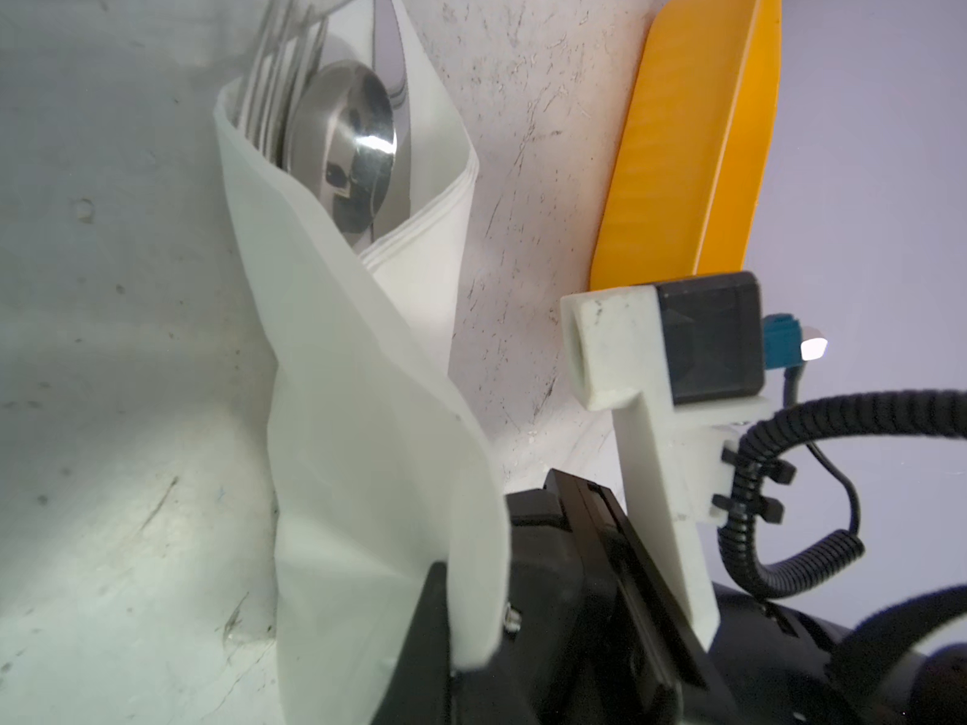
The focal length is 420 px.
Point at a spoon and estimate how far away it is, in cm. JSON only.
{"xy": [340, 138], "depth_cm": 11.6}
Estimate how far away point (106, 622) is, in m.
0.10
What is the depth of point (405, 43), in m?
0.14
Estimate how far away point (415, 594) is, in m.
0.10
